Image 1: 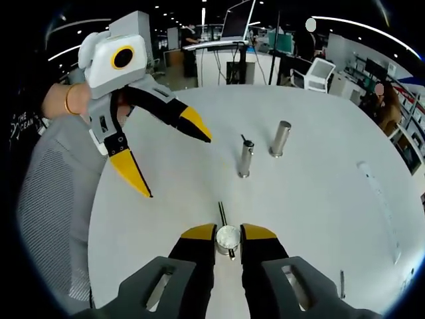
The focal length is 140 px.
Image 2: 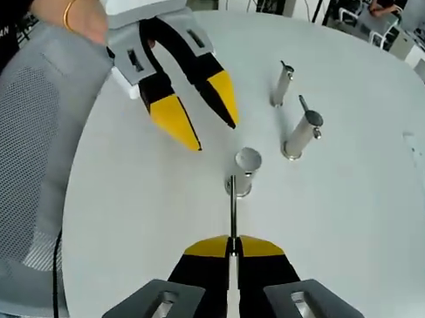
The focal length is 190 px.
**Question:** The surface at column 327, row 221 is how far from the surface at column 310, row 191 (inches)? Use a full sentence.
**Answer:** The surface at column 310, row 191 and the surface at column 327, row 221 are 1.6 in apart.

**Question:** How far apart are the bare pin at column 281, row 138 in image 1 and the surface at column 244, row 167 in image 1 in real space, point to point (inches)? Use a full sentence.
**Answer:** The distance from the bare pin at column 281, row 138 in image 1 to the surface at column 244, row 167 in image 1 is 3.1 in.

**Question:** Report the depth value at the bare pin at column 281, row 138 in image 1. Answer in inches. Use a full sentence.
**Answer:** The camera depth at the bare pin at column 281, row 138 in image 1 is 8.1 in.

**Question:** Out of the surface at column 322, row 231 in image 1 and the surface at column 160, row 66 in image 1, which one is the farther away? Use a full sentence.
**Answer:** Of the surface at column 322, row 231 in image 1 and the surface at column 160, row 66 in image 1, the one farther from the camera is the surface at column 160, row 66 in image 1.

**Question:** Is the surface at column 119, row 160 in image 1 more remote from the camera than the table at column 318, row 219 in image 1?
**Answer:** nope

